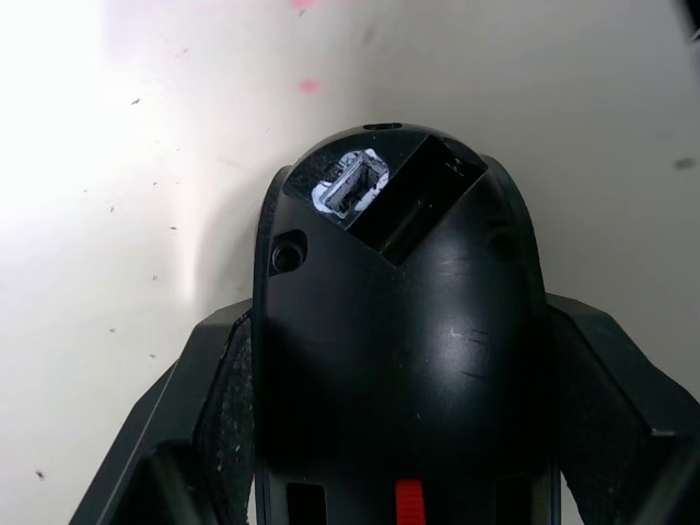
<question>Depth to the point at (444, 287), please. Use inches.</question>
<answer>3.1 in</answer>
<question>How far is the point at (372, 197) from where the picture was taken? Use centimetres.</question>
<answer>8.6 cm</answer>
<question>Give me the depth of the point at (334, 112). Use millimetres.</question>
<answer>121 mm</answer>
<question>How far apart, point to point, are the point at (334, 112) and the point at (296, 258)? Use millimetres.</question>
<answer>56 mm</answer>
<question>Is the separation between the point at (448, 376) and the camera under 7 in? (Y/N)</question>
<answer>Y</answer>
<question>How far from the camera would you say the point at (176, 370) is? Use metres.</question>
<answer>0.066 m</answer>
